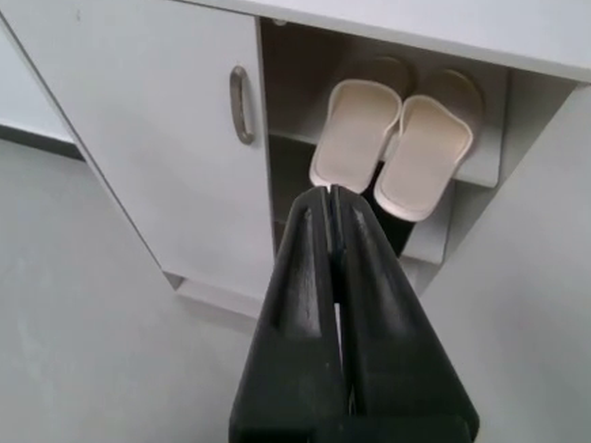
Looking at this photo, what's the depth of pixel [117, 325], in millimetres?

1098

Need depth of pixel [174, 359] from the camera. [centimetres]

104.7

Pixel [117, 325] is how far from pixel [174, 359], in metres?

0.177

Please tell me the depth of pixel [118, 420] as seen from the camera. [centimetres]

98.8

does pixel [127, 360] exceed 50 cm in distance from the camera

Yes.

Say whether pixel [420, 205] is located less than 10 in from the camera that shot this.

No.

